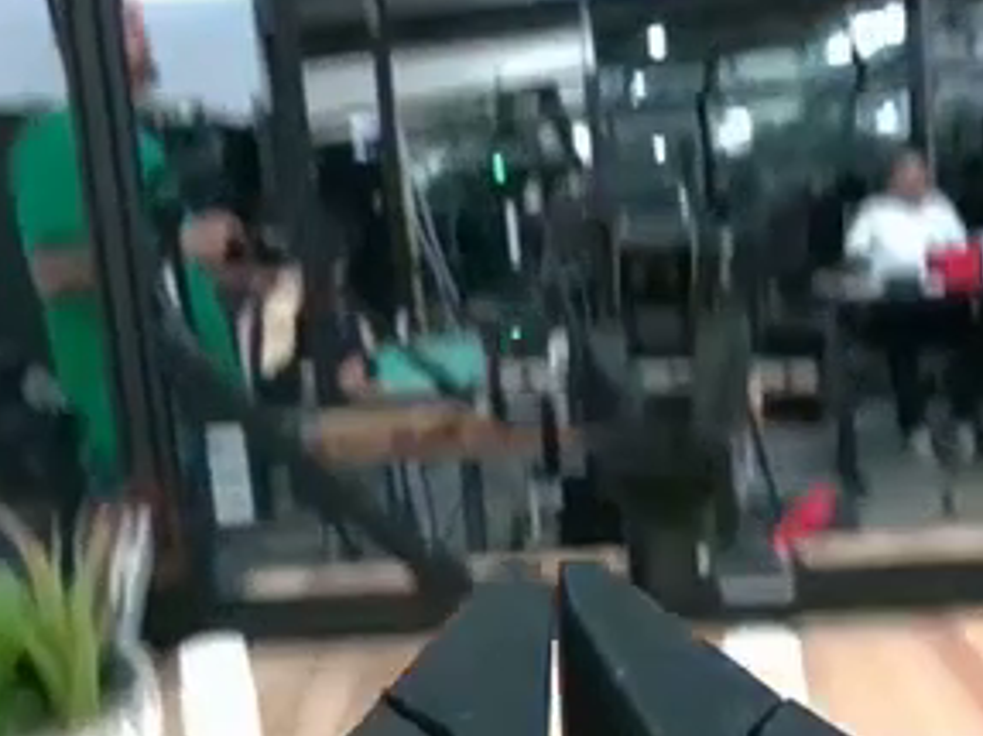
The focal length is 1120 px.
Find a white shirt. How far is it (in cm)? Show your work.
Pixel: (902, 227)
Edge pixels: (846, 241), (963, 234)
Size in the image = √((963 - 846)² + (241 - 234)²) = 117 px
Physical size ≈ 43.1 cm
Depth = focal length · physical size / size in the image = 1120 · 43.1 / 117 = 412.6 cm
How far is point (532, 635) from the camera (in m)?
0.086
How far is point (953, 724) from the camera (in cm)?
59.1
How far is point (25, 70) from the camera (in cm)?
439.2
